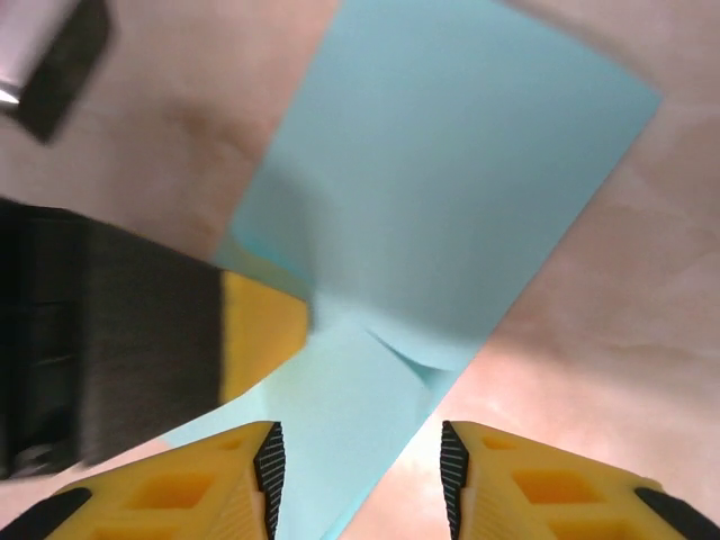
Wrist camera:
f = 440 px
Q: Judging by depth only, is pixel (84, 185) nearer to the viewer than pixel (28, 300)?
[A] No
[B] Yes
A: [A]
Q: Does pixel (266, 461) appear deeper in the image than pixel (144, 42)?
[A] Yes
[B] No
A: [B]
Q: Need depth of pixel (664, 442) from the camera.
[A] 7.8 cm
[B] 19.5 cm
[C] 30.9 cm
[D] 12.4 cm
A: [D]
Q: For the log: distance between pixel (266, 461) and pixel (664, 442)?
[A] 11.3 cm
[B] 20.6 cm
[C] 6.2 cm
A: [A]
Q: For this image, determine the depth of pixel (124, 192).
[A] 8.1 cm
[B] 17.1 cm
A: [B]
